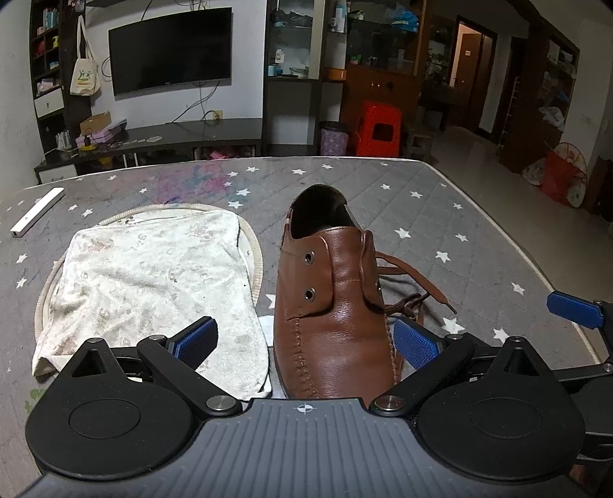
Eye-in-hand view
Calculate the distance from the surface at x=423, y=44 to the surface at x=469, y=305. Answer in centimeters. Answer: 250.5 cm
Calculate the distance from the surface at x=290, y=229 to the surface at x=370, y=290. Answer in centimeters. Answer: 10.2 cm
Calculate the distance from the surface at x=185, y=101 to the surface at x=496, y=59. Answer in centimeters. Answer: 465.1 cm
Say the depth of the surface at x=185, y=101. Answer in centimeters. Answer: 193.8 cm
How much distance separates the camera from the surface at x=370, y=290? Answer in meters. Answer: 0.207 m
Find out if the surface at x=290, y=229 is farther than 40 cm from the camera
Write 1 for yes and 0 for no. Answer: 0
